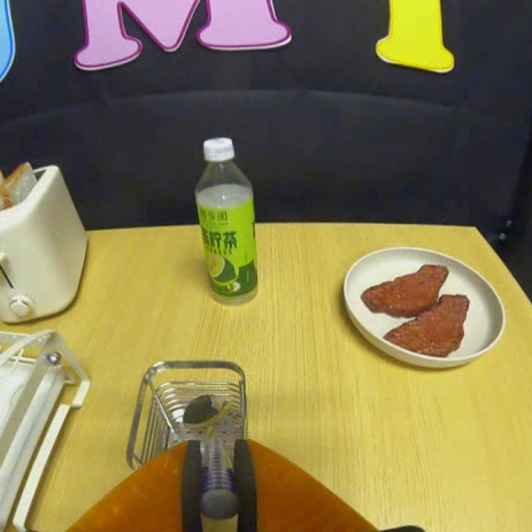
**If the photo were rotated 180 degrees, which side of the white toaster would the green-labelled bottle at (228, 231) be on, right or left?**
Left

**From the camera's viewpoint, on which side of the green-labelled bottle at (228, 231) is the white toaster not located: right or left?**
Right

